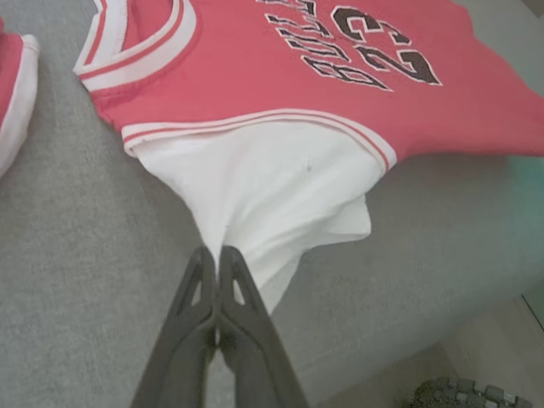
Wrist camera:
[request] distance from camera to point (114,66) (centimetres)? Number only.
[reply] 21.5
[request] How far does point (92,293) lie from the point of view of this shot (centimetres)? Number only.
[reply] 17.3
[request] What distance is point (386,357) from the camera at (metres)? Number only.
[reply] 0.262
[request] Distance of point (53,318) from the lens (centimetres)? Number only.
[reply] 16.1
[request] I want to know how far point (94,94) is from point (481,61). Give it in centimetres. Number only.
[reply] 37.8
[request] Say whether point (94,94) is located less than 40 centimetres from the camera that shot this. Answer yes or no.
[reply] yes
